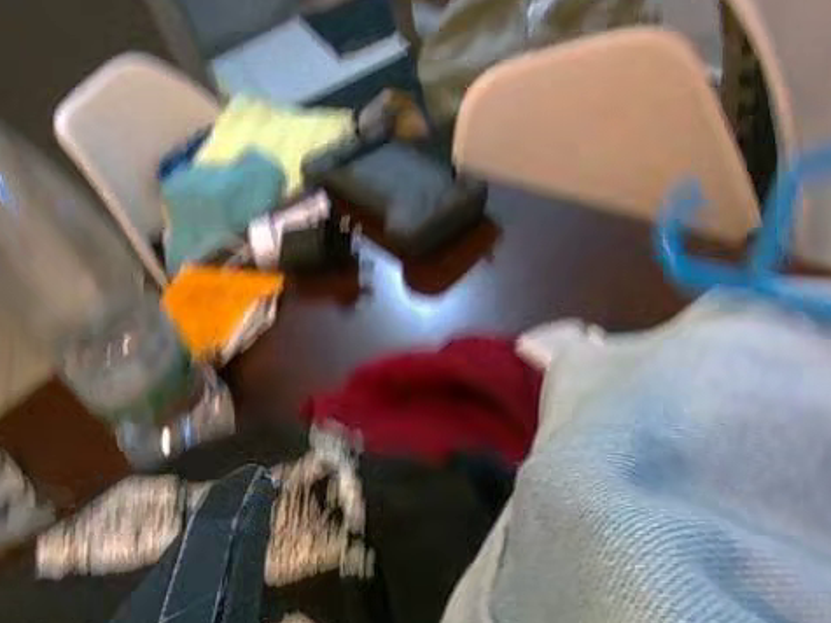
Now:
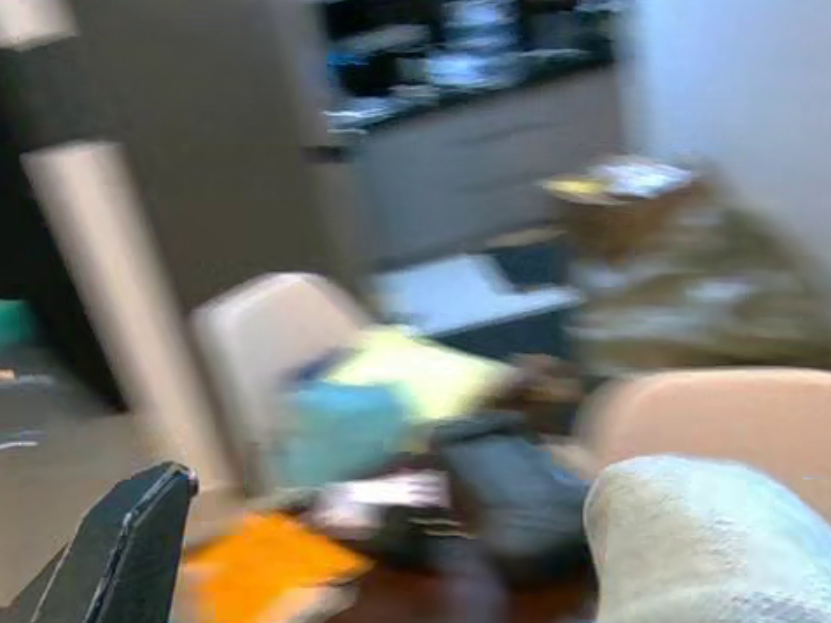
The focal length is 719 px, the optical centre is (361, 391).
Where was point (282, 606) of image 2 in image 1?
[237, 325]
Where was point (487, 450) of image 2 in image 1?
[375, 159]
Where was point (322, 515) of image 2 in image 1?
[241, 251]
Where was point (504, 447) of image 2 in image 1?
[389, 153]
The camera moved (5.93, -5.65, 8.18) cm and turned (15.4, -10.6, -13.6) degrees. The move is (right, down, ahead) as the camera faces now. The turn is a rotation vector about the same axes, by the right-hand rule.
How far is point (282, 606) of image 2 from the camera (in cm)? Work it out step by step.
Same point in image 1: (237, 325)
Lens distortion: small
Corrected for the turn = (237, 325) rotated by (-15.4, 10.6, 13.6) degrees = (366, 507)
Shift in y = 507 - 606 = -99 px
Pixels from centre = 507 - 391 = 116 px
Depth = (focal length * move down - pixels from centre * move ahead) / shift = (719 * (-5.65) - 116 * 8.18) / (-99) = (-4062.35 - 948.88) / (-99) = -5011.23 / (-99) = 50.6 cm
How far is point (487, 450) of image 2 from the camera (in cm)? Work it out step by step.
Same point in image 1: (375, 159)
Lens distortion: small
Corrected for the turn = (375, 159) rotated by (-15.4, 10.6, 13.6) degrees = (537, 380)
Shift in y = 380 - 450 = -70 px
Pixels from centre = 380 - 391 = -11 px
Depth = (focal length * move down - pixels from centre * move ahead) / shift = (719 * (-5.65) - (-11) * 8.18) / (-70) = (-4062.35 - (-89.98)) / (-70) = -3972.37 / (-70) = 56.7 cm
